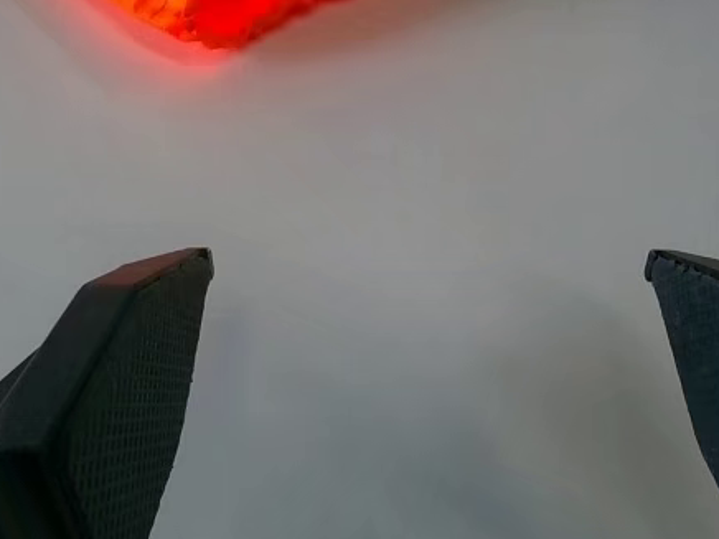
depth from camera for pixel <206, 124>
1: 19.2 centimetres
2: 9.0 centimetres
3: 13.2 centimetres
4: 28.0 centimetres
1
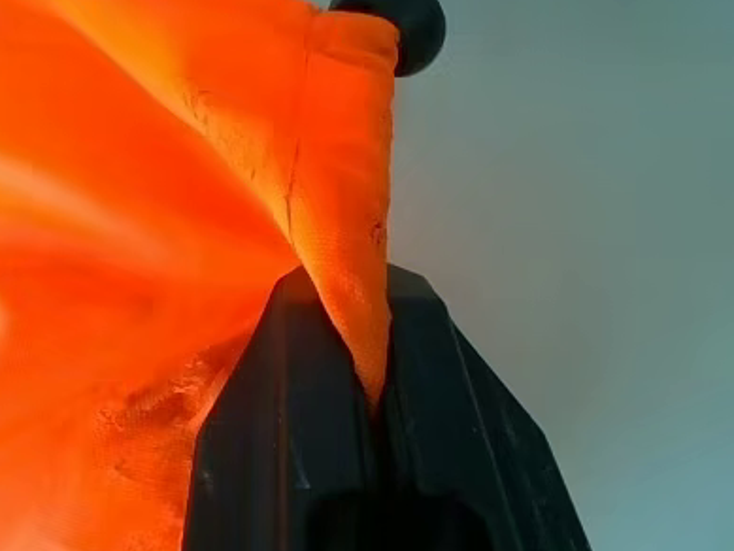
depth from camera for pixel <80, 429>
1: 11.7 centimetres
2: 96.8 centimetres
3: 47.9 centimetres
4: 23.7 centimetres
1
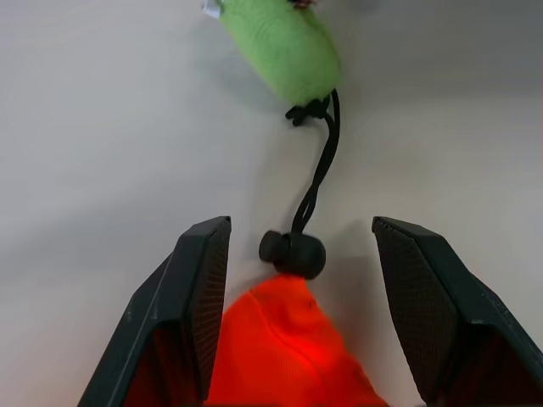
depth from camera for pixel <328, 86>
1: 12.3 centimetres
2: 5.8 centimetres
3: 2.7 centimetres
1
